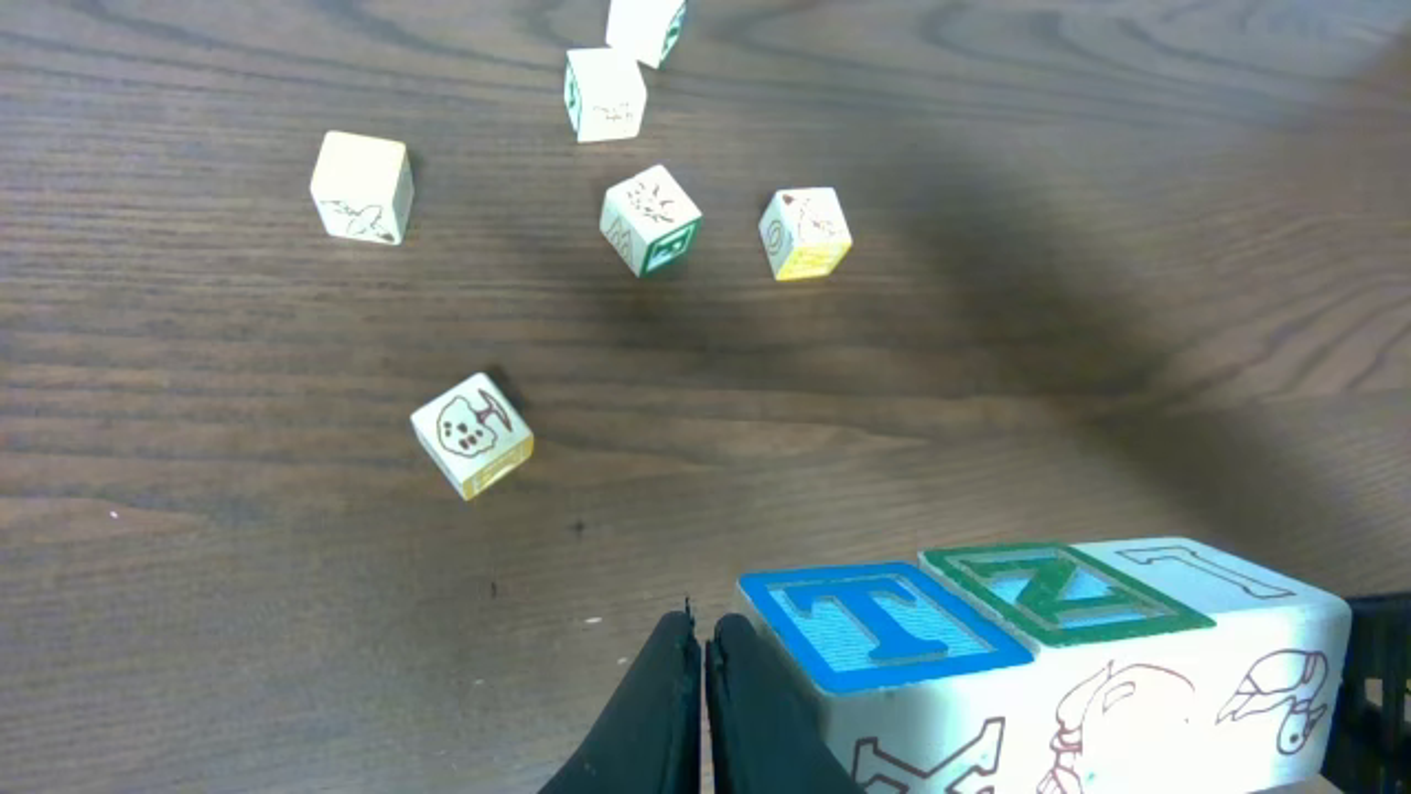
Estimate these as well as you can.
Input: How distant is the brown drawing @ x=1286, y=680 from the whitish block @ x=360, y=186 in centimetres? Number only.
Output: 30.0
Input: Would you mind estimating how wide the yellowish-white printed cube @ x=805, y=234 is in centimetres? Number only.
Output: 3.7
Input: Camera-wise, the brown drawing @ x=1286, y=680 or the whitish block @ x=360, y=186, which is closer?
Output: brown drawing
